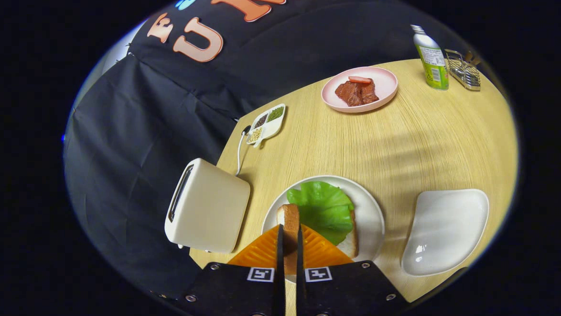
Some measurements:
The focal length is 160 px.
From the white round plate at (370, 209), how far is the point at (396, 232)? (Unit: cm)
=> 6 centimetres
how far the wooden table at (411, 143) from the point at (357, 120)
(Unit: cm)
=> 14 centimetres
Can you tell me which is farther away, the wooden table at (411, 143) or the point at (187, 248)?
=> The point at (187, 248)
Depth-wise, which is further back, the white round plate at (370, 209) or the point at (273, 260)?
=> The white round plate at (370, 209)
So how far away from us is the point at (396, 232) in this picture? (Unit: cm)
=> 14 centimetres
Depth of the point at (357, 120) from the viewer? (Unit: cm)
=> 30 centimetres
Who's farther from the camera here, the point at (334, 197) or the point at (350, 147)?
=> The point at (350, 147)
How far back from the lens is the point at (392, 134)? (Unit: cm)
=> 23 centimetres
